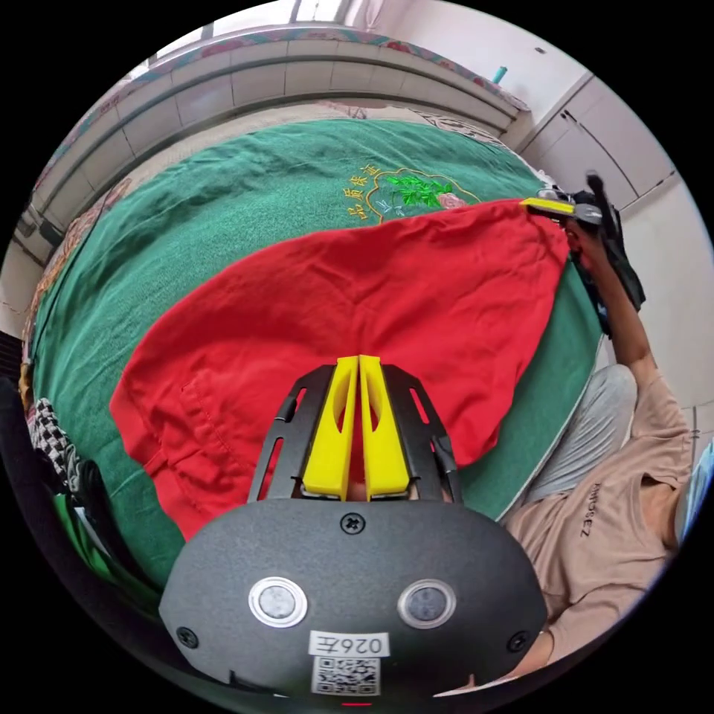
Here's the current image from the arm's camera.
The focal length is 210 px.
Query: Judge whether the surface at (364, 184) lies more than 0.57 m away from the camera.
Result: No
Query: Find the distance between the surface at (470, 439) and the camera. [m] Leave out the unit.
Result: 0.253
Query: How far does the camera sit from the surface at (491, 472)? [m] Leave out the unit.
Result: 0.285
